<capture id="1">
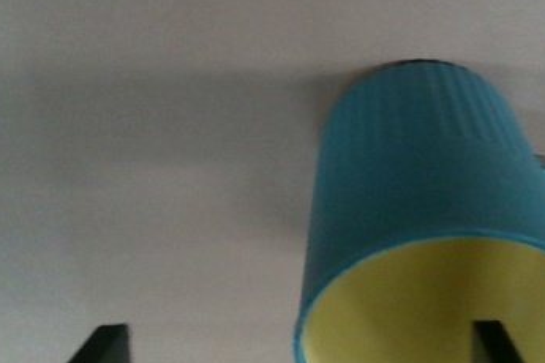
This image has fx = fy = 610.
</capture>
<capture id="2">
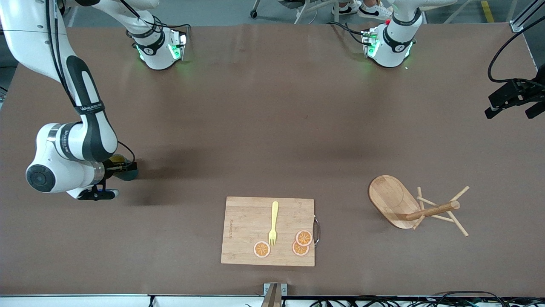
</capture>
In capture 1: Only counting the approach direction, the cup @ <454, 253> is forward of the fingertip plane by 59 mm.
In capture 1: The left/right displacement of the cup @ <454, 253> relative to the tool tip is 52 mm right.
